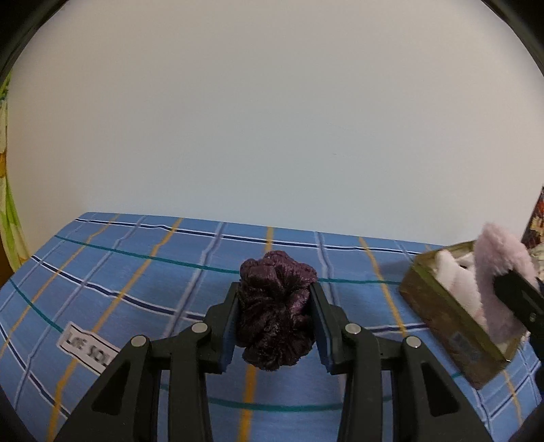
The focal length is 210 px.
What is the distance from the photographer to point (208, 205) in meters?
0.358

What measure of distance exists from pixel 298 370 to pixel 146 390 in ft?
0.472

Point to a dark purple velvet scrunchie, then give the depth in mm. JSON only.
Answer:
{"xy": [275, 306], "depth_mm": 107}

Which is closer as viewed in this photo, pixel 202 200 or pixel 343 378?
pixel 343 378

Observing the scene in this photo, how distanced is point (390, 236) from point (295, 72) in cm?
33.8

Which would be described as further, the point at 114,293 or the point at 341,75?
the point at 341,75

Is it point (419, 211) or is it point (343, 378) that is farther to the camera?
point (419, 211)

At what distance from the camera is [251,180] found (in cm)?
33.2

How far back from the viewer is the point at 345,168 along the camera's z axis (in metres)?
0.313

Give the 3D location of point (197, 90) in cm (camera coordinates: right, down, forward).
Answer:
(-12.0, -22.6, 25.9)

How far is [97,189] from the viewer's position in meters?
0.341

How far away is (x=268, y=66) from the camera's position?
0.240 m

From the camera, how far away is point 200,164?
32.1 cm

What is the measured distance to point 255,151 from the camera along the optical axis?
0.309 metres

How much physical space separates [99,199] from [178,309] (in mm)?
368

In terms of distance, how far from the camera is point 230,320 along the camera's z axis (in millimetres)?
91

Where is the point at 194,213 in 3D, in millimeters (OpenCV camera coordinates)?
(-143, -36, 366)

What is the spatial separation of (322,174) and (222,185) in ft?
0.542
